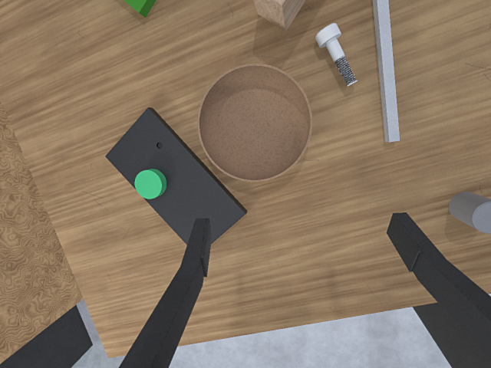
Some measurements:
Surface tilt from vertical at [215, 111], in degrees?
40
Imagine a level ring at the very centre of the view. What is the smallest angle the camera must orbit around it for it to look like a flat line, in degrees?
75
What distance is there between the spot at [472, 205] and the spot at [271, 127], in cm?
17.3
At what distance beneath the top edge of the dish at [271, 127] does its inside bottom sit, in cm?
2.5
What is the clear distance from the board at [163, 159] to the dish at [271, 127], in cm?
1.8
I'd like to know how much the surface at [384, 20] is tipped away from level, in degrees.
0
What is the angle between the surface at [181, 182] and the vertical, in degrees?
90
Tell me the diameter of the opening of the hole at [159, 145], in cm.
0.6
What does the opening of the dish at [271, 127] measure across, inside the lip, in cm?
9.5
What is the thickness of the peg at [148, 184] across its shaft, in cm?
2.9
